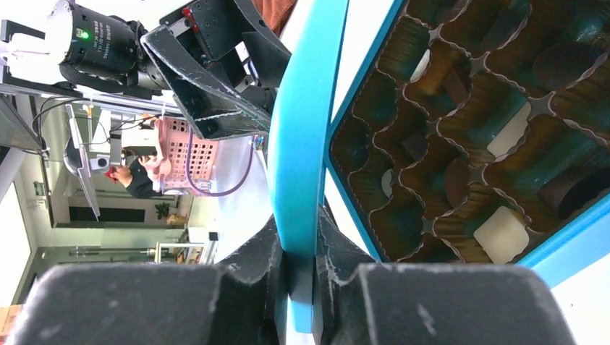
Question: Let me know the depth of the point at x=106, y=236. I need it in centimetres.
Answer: Around 471 centimetres

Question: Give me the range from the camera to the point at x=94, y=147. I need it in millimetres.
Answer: Around 894 millimetres

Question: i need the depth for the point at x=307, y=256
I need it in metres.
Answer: Around 0.09 metres

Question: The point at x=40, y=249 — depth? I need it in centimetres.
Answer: Around 435 centimetres

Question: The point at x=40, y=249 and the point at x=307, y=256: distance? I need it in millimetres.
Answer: Around 5758 millimetres

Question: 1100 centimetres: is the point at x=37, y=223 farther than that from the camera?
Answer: No

